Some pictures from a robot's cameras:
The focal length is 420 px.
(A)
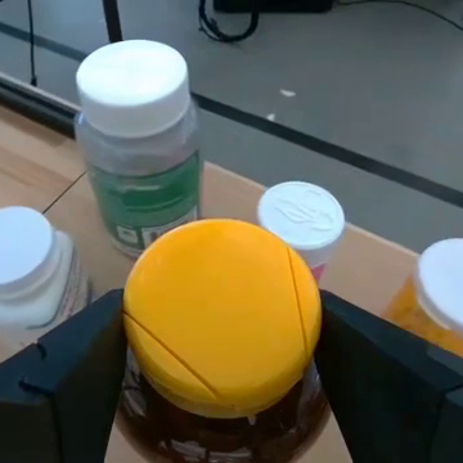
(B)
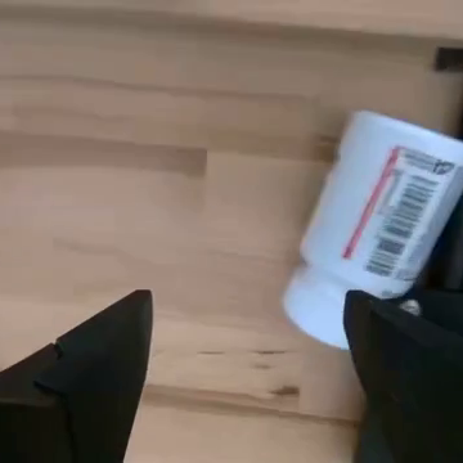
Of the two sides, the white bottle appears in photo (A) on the left.
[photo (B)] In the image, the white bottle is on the right.
